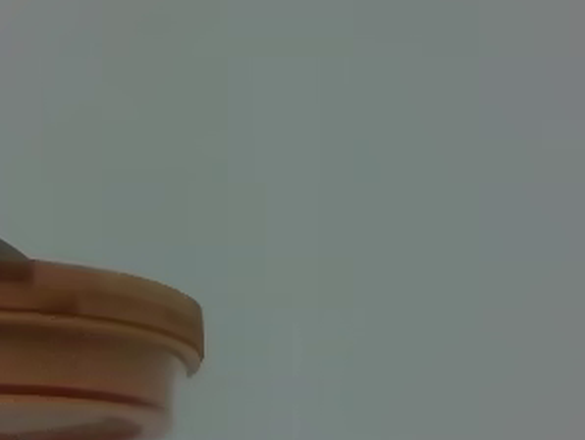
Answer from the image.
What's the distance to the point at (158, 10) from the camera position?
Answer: The depth is 504mm.
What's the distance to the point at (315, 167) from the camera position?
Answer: The depth is 488mm.
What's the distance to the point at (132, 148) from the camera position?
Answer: The depth is 488mm.
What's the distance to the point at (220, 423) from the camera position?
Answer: The depth is 459mm.
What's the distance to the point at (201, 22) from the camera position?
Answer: The depth is 503mm.
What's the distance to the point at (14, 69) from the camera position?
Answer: The depth is 495mm.
